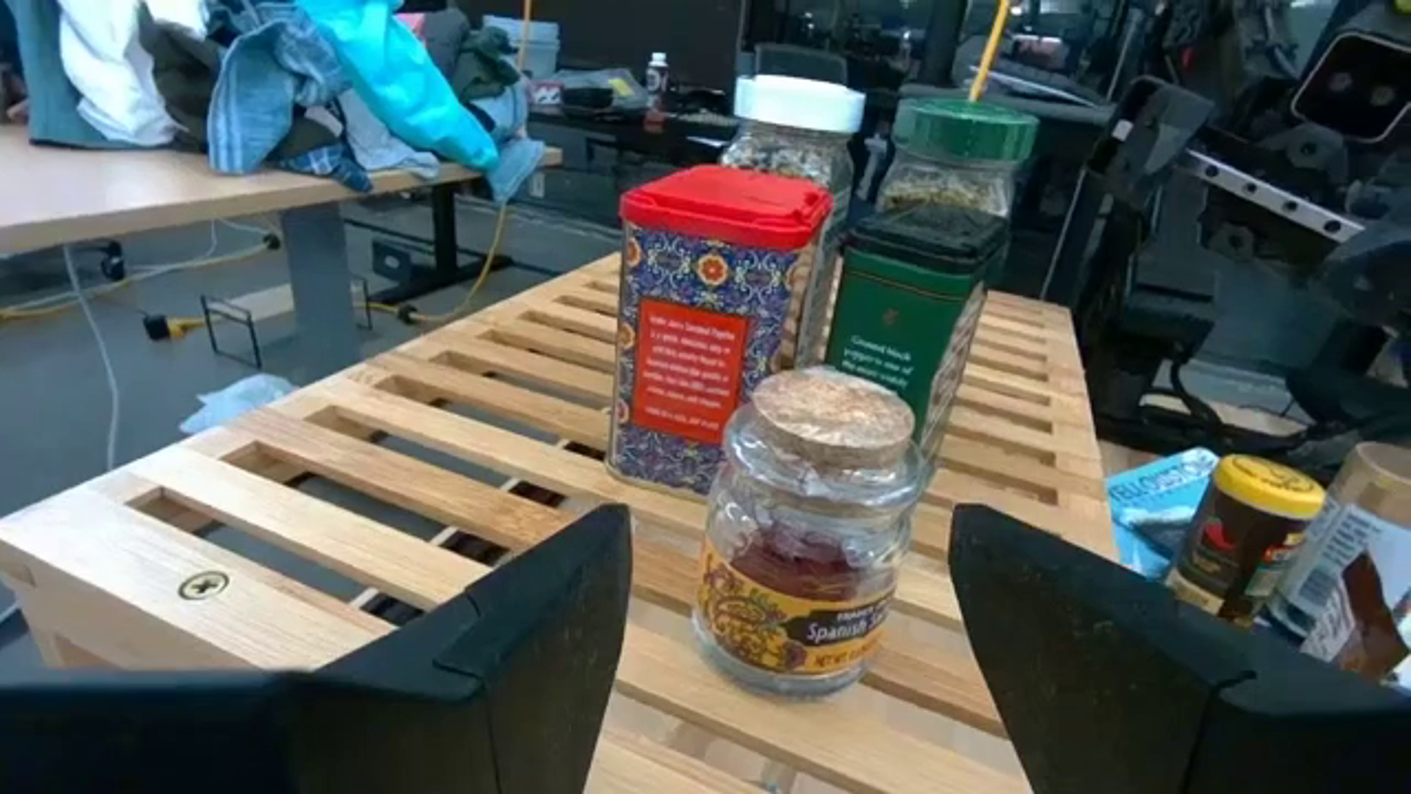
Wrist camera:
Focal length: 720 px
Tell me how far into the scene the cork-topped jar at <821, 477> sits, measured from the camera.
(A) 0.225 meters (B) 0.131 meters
B
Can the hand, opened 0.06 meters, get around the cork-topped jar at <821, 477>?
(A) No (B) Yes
B
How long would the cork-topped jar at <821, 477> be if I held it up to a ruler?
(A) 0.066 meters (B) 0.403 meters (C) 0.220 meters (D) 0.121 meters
A
